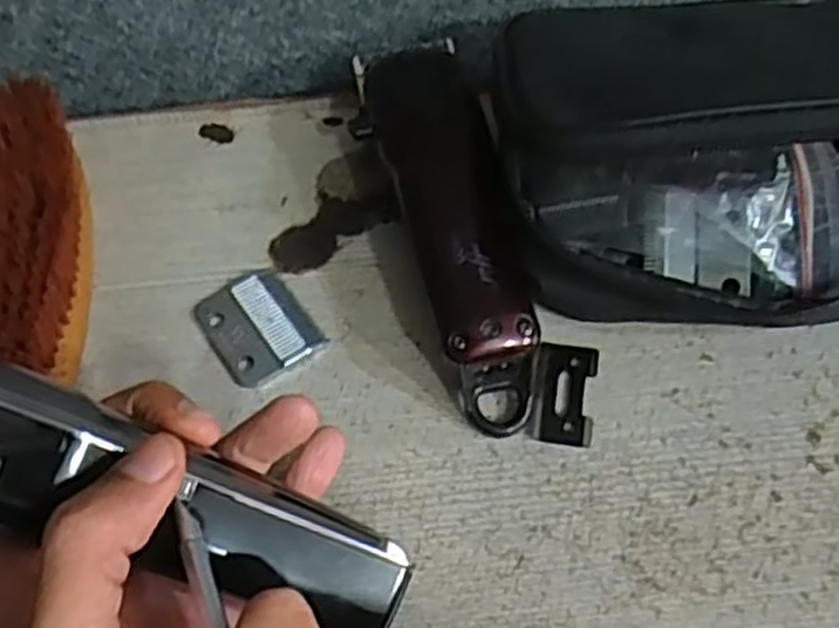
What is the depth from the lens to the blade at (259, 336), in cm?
35.5
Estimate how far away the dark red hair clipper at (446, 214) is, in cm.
35.1
